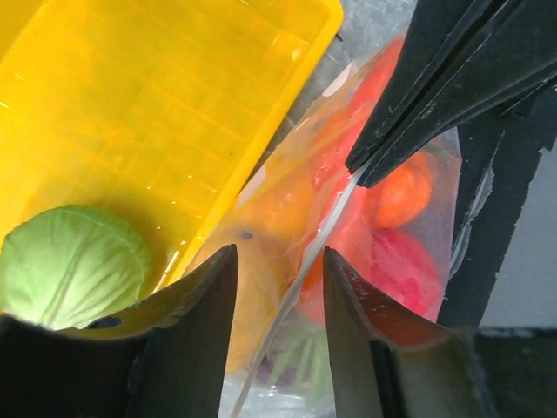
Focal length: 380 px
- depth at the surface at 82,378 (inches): 2
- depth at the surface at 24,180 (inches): 13
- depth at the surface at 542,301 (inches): 15
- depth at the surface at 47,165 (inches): 13
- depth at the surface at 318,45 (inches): 12
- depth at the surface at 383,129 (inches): 4
